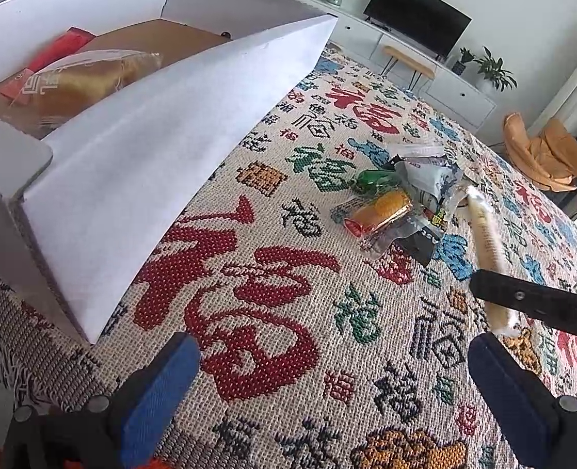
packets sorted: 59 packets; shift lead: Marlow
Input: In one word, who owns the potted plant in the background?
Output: Unknown
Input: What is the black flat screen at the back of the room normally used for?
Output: It is normally used for watching programmes and videos.
Input: I need to know which is nearer the camera, the white cardboard box near (163, 131) or the TV cabinet near (454, 93). Format: JSON
Output: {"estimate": "white cardboard box"}
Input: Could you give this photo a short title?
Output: Snacks on a patterned cloth
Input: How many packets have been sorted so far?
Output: So far, 59 packets have been sorted.
